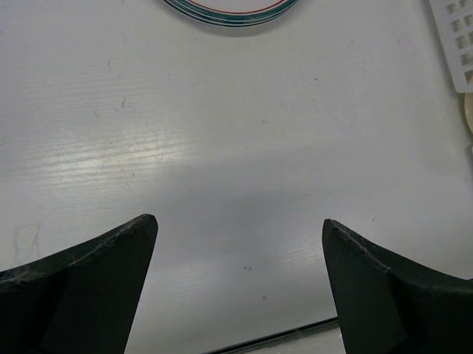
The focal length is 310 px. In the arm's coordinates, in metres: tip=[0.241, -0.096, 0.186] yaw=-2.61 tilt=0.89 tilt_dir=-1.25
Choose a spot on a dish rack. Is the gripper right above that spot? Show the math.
Dish rack: at (467, 23)
Spot straight below the gripper: (202, 202)
Error right in the image ≈ 0.285 m
Error up in the image ≈ 0.199 m
Image right, in the arm's axes = (cos(yaw), sin(yaw)) = (cos(-2.61), sin(-2.61)) = (-0.862, -0.507)
Image up, in the arm's axes = (-sin(yaw), cos(yaw)) = (0.507, -0.862)
Move = error right × image right + error up × image up = 0.285 × (-0.862, -0.507) + 0.199 × (0.507, -0.862) = (-0.145, -0.316) m
Target = tip + move = (0.241, -0.096) + (-0.145, -0.316) = (0.096, -0.412) m
Distance to move = √((-0.145)² + (-0.316)²) = 0.348 m
Lined up (within 0.02 m)? 0.348 ≥ 0.02, so no
